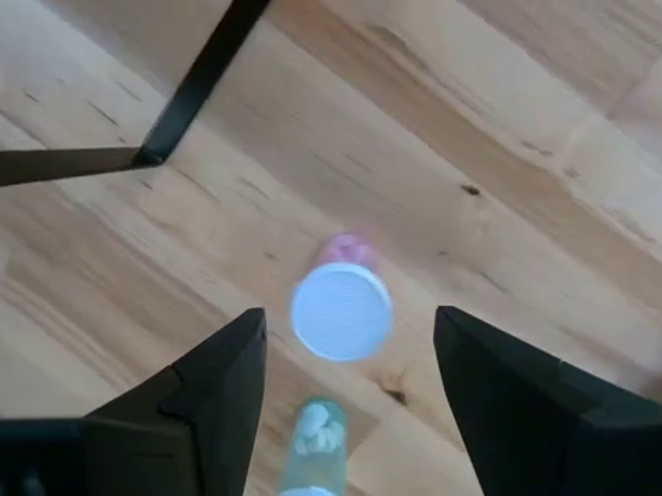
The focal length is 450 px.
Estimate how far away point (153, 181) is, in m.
0.185
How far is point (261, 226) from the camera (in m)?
0.184
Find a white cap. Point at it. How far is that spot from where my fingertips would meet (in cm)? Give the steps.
Where the fingertips would meet: pixel (359, 326), depth ~ 10.9 cm
White cap: pixel (341, 305), depth ~ 11.8 cm
Forward = object depth - fingertip depth = 11.8 - 10.9 = 0.9 cm
Right of the fingertips ~ -0.4 cm
Down from the fingertips ~ -0.4 cm
Total distance = sqrt(forward**2 + right**2 + down**2) = sqrt(0.9**2 + (-0.4)**2 + (-0.4)**2) = 1.1 cm
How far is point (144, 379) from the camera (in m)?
0.207
